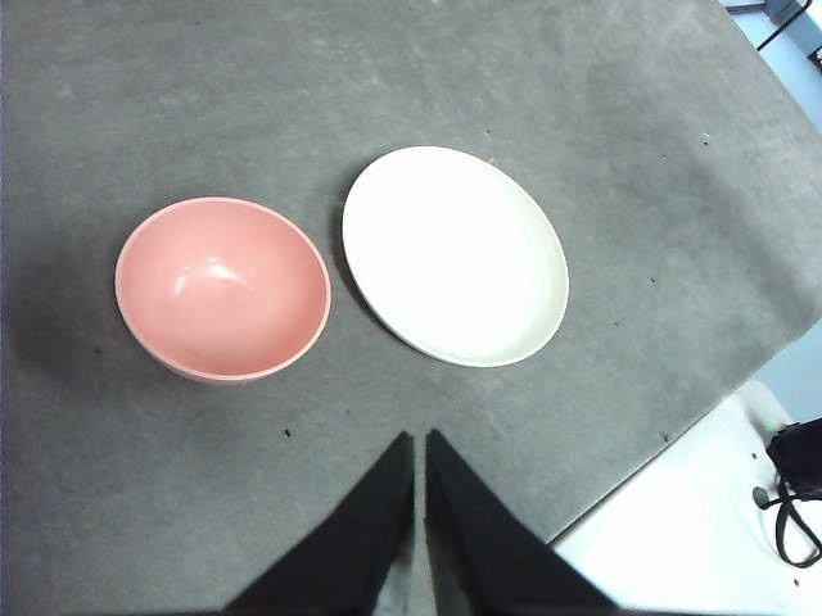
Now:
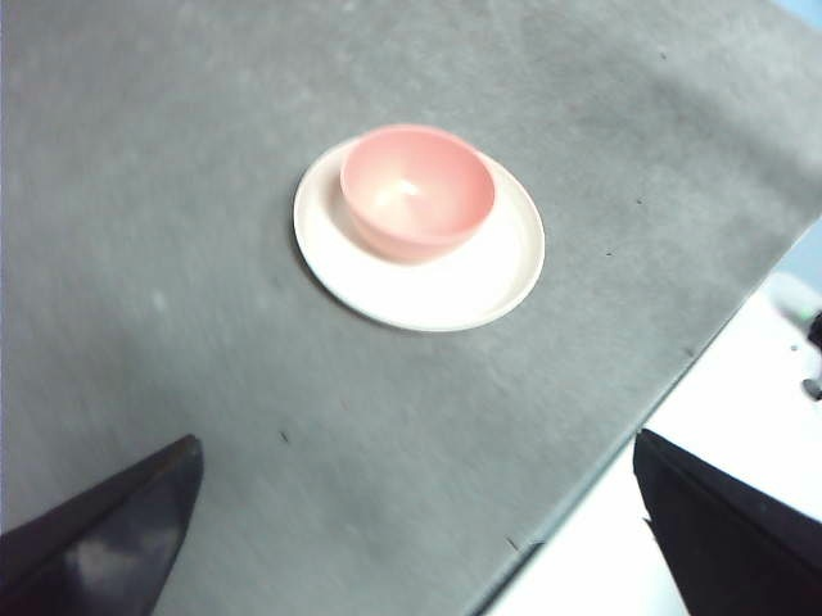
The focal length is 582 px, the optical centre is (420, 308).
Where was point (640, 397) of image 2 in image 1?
[615, 470]
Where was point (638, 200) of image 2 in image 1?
[653, 279]
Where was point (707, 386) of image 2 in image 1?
[672, 474]
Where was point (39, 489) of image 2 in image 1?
[34, 425]
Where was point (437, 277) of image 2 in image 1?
[461, 306]
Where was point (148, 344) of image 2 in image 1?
hidden
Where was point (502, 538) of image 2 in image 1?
hidden
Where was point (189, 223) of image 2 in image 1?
[236, 184]
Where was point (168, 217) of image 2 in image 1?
[217, 171]
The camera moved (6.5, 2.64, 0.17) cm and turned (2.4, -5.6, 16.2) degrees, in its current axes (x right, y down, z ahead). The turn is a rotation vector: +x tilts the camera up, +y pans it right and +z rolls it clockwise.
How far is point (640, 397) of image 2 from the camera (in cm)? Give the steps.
Same point in image 1: (615, 470)
Lens distortion: small
Corrected for the turn = (615, 470) rotated by (-2.4, 5.6, -16.2) degrees = (726, 431)
Shift in x = 726 - 640 = 86 px
Pixels from centre = 726 - 420 = 306 px
Depth = (focal length × move right - pixels from centre × move ahead) / shift = (582 × 6.5 - 306 × 0.17) / 86 = (3783 - 52.02) / 86 = 3730.98 / 86 = 43.4 cm
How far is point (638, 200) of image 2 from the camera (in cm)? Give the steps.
Same point in image 1: (653, 279)
Lens distortion: small
Corrected for the turn = (653, 279) rotated by (-2.4, 5.6, -16.2) degrees = (705, 228)
Shift in x = 705 - 638 = 67 px
Pixels from centre = 705 - 420 = 285 px
Depth = (focal length × move right - pixels from centre × move ahead) / shift = (582 × 6.5 - 285 × 0.17) / 67 = (3783 - 48.45) / 67 = 3734.55 / 67 = 55.7 cm
